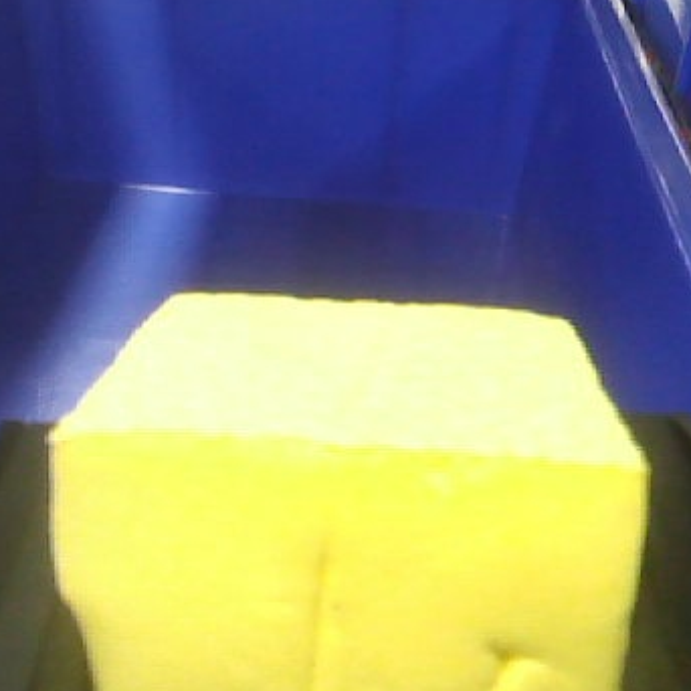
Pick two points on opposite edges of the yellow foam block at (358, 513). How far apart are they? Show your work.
True span ≈ 4.6 cm
Endpoints: (53, 513), (643, 513)
Span in pixels = 643 - 53 = 590 px
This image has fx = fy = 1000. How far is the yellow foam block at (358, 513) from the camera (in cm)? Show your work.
Distance from the camera = focal length · true span / span in pixels = 1000 · 4.6 / 590 = 7.8 cm
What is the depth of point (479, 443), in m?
0.077
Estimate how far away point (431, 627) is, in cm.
7.8
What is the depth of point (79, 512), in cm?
7.8
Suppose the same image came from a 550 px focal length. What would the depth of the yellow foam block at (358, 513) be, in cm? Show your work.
Distance from the camera = focal length · true span / span in pixels = 550 · 4.6 / 590 = 4.3 cm
